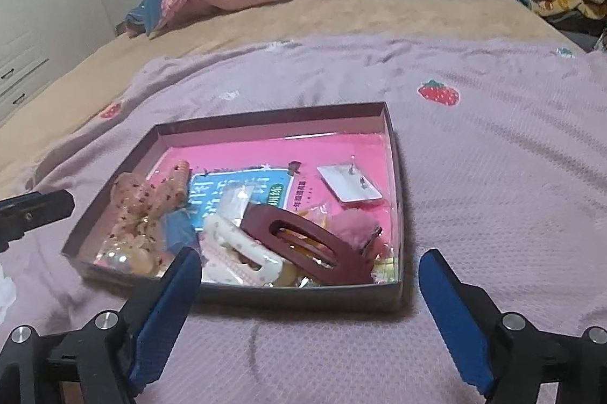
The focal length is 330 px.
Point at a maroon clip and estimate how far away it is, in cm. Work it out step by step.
Location: (278, 228)
Edge pixels: (295, 266), (320, 226)
Apparent size = sqrt((320 - 295)^2 + (266 - 226)^2) = 47 px
Real size ≈ 3.4 cm
Depth = focal length * real size / apparent size = 330 * 3.4 / 47 = 23.9 cm
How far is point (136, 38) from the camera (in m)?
1.323
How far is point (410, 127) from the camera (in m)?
0.361
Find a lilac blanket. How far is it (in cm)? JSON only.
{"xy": [538, 182], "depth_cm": 25.8}
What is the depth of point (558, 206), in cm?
23.3
